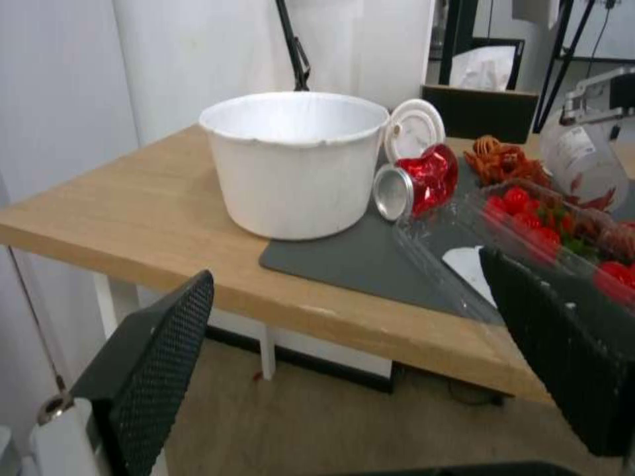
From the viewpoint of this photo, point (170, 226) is 391 mm away.
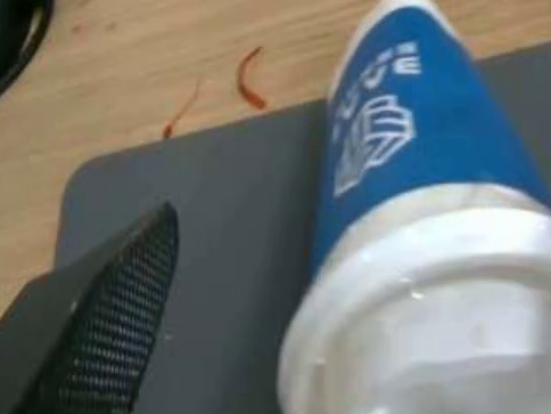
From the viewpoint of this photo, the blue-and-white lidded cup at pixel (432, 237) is 123 mm away.
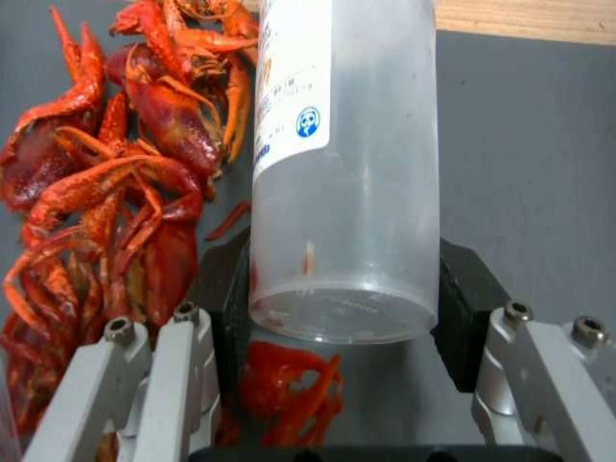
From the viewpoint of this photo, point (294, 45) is 94 mm away.
